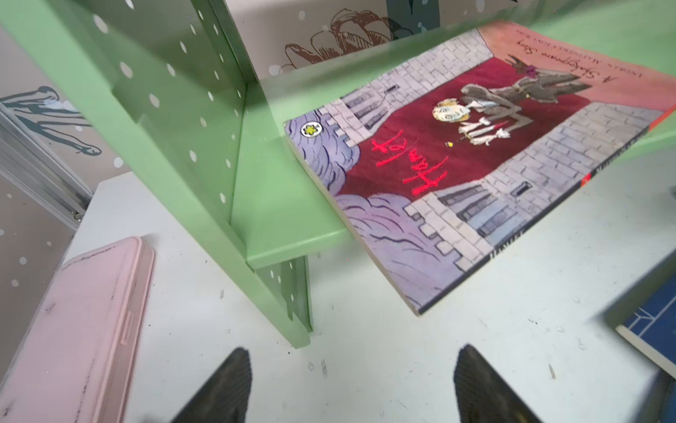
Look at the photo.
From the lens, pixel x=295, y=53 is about 44.1 centimeters away.
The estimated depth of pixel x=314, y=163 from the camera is 16.7 centimeters.
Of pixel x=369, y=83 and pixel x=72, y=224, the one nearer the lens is pixel x=369, y=83.
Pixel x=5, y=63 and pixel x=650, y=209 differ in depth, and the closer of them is pixel x=650, y=209.
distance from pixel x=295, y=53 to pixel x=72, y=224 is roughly 42.5 centimeters
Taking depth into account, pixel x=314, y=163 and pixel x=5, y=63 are 46.0 centimeters apart.
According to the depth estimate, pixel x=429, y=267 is 12.2 centimeters from the camera.
